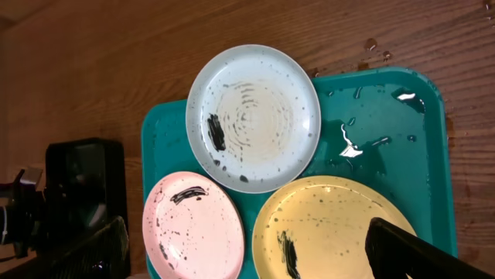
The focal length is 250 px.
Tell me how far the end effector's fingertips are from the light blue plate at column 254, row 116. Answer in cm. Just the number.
24.5
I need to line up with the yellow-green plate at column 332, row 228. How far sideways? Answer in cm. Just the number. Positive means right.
+10.2
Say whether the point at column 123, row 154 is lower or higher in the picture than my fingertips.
higher
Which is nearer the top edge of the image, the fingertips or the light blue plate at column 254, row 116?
the light blue plate at column 254, row 116
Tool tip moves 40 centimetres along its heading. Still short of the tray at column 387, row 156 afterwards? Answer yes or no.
no
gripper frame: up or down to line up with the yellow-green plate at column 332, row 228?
down
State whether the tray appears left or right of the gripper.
right
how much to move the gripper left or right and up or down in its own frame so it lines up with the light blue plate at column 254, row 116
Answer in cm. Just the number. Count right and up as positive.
[+1.1, -4.0]
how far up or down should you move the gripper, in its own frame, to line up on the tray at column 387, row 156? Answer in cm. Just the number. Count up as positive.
-6.1
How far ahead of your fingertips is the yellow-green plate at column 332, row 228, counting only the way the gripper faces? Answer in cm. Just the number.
15.3
